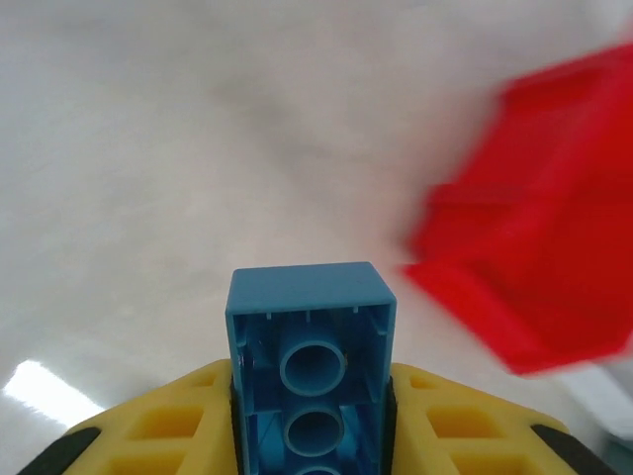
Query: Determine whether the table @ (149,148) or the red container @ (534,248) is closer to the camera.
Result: the table
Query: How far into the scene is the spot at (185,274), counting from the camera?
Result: ~0.196 m
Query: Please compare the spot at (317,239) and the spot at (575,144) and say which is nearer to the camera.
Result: the spot at (575,144)
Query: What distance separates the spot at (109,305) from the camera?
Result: ~0.184 m
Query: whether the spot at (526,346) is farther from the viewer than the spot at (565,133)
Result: yes
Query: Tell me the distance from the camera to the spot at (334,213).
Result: ~0.223 m
